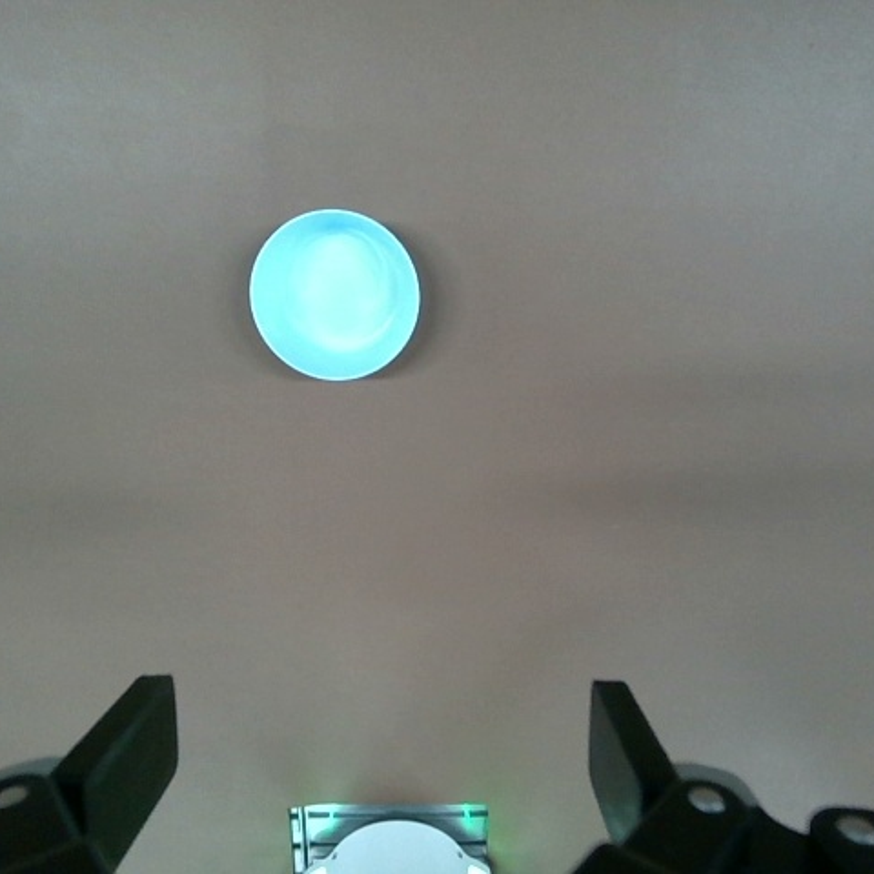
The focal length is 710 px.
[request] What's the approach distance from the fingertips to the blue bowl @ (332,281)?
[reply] Approximately 393 millimetres.
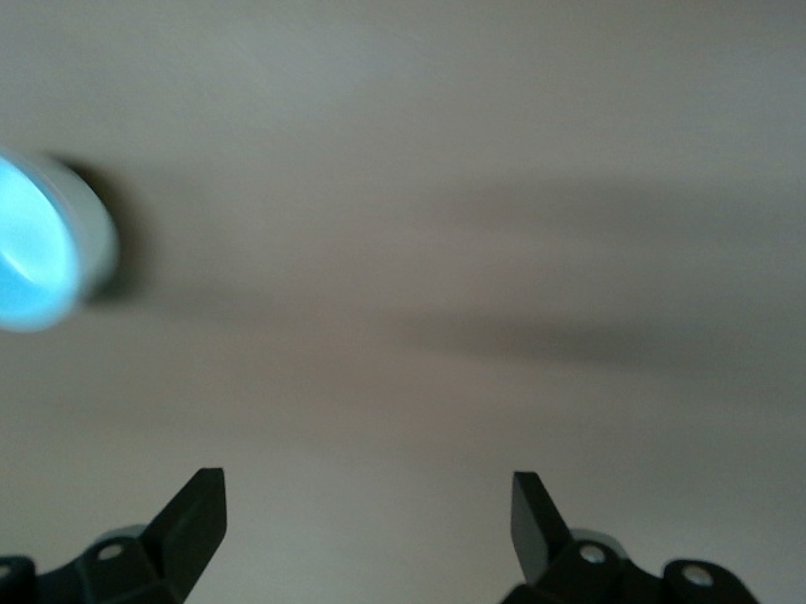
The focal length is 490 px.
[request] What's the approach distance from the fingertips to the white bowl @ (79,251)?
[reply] Approximately 185 millimetres.
